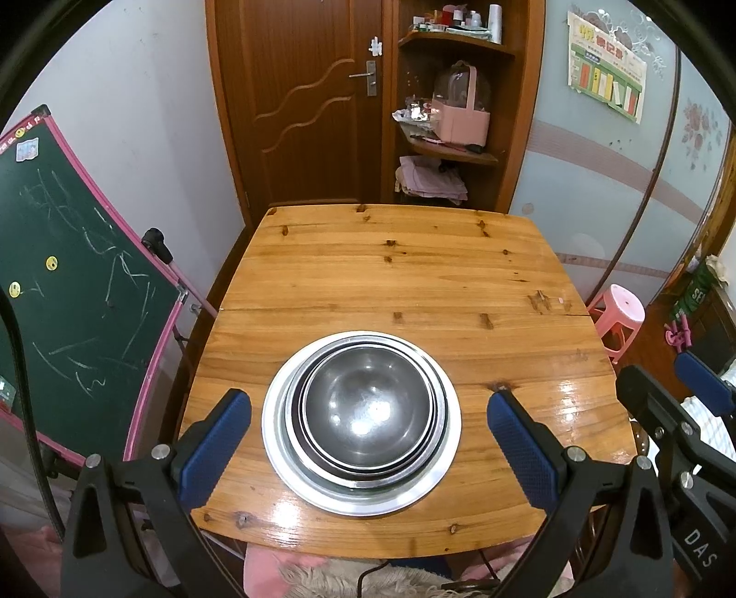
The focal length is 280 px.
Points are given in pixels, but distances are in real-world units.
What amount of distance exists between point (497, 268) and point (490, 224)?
0.163 m

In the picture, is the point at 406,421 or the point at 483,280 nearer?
the point at 406,421

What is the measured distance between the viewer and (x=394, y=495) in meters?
0.245

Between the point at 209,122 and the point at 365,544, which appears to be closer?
the point at 365,544

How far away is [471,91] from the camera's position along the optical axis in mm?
689

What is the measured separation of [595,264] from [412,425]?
1409 mm

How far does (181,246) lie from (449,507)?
1.268 metres

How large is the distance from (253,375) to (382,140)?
53.72 inches

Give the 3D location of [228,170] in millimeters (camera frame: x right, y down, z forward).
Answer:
(-781, -809, 1330)

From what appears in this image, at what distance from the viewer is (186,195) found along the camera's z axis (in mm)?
983

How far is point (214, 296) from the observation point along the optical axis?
130.3cm

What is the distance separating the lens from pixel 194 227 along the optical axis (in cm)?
109.3

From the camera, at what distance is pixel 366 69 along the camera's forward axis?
97.0 centimetres

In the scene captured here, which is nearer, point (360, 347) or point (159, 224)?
point (360, 347)

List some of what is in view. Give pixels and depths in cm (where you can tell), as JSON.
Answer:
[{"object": "wide silver plate", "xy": [281, 442], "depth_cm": 28.4}, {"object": "wooden door", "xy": [304, 101], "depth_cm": 110.4}, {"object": "green chalkboard", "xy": [78, 285]}, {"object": "wooden table", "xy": [391, 276], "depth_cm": 47.4}]

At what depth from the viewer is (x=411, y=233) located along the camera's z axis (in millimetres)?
557

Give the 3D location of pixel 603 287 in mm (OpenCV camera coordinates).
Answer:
(1319, -140, 1159)

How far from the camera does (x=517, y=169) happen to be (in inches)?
29.31
